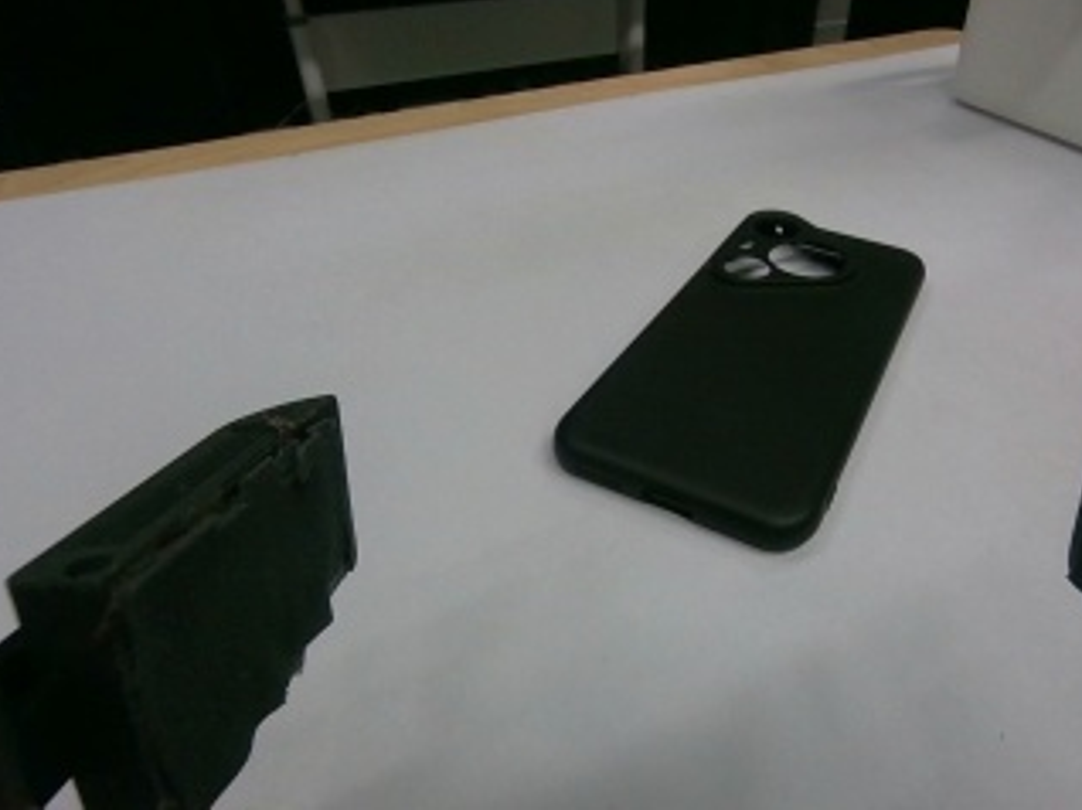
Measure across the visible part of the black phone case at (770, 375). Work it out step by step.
Physical size: about 7.3 cm
Endpoints: (652, 325), (862, 414)
Size in the image = sqrt((862 - 652)^2 + (414 - 325)^2) = 228 px
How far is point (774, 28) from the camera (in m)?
2.380
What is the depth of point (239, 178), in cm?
34.7
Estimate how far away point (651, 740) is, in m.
0.149
